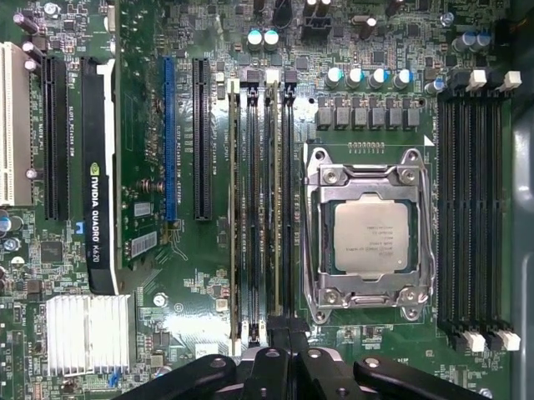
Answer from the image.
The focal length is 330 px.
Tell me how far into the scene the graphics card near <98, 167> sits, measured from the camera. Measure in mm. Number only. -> 120
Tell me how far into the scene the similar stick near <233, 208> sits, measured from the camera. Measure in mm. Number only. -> 182
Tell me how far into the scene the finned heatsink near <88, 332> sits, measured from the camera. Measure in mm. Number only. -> 180
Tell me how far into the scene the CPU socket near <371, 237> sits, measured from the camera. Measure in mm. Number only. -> 189
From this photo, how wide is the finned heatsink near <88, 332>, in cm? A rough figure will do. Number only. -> 4
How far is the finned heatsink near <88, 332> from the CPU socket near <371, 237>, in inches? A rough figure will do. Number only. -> 7
